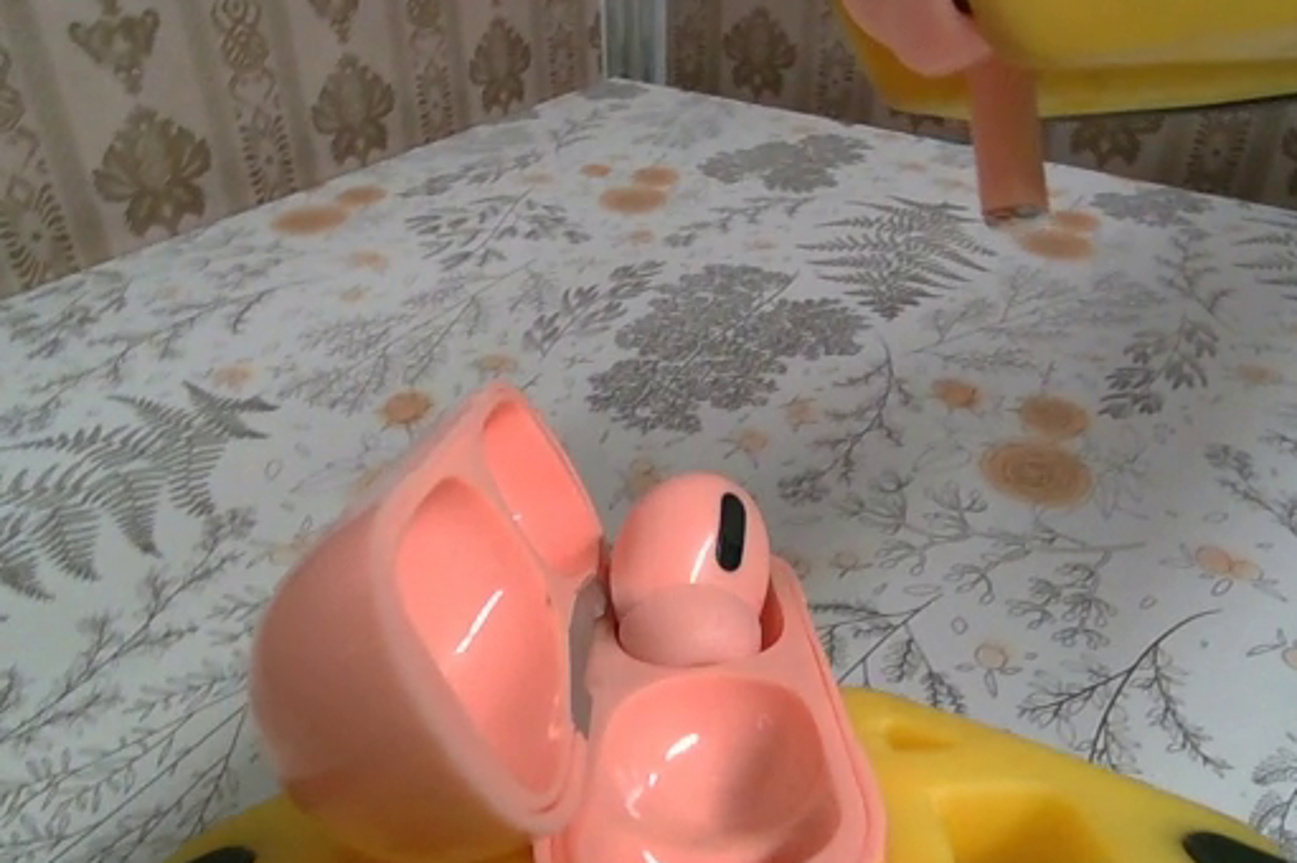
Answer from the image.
A grasp on the tiny salmon-pink plastic earbud at 686,577 requires a jaw opening of about 1.5 cm.
Comparing the salmon-pink charging case at 704,836 with the flower-printed table covering at 1128,483, the nearer to the camera is the salmon-pink charging case.
The camera depth at the tiny salmon-pink plastic earbud at 686,577 is 8.8 cm.
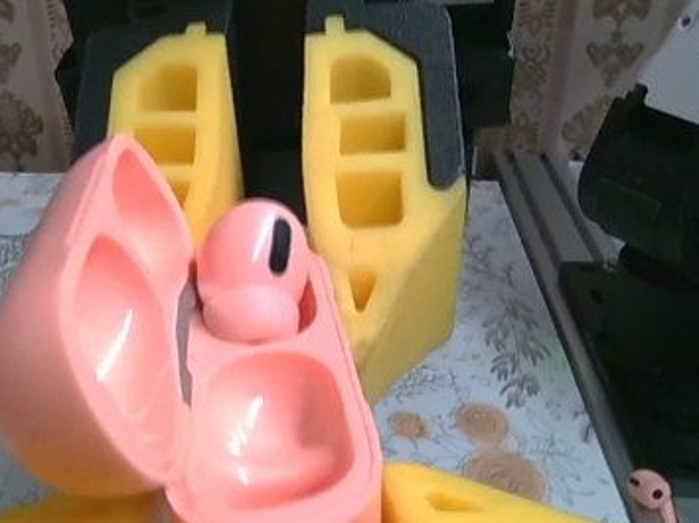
A grasp on the earbud at 253,265 requires a jaw opening of about 1.5 cm.
Comparing the case at 305,476 with the earbud at 253,265, the nearer to the camera is the case.
The camera depth at the lid at 81,362 is 6.2 cm.
